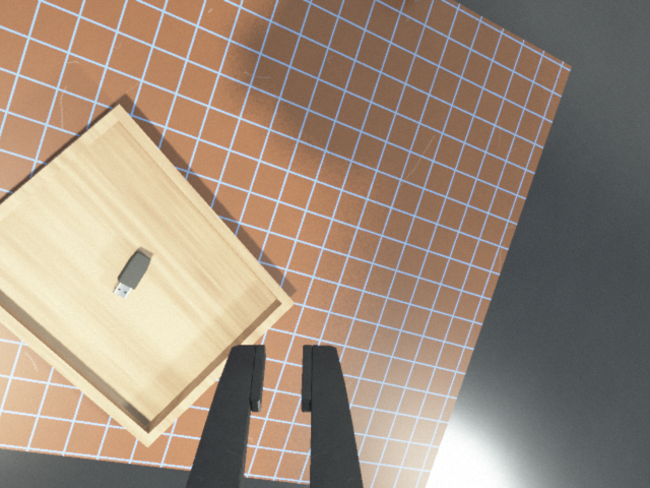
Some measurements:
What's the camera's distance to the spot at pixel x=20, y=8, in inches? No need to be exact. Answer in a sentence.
Seen from the camera, the spot at pixel x=20, y=8 lies at a depth of 12 inches.

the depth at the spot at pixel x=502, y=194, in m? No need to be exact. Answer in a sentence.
The spot at pixel x=502, y=194 has a depth from the camera of 0.44 meters.

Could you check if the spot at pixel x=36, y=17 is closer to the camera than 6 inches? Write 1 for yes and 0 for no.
0

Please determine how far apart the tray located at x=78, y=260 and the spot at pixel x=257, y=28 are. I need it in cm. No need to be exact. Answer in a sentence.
The real-world distance between the tray located at x=78, y=260 and the spot at pixel x=257, y=28 is approximately 16 centimeters.

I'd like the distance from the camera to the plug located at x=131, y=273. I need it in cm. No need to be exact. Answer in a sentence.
The plug located at x=131, y=273 appears at a camera distance of 33 centimeters.

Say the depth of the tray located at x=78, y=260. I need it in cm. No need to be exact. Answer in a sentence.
In camera coordinates, the tray located at x=78, y=260 has a depth of 33 centimeters.

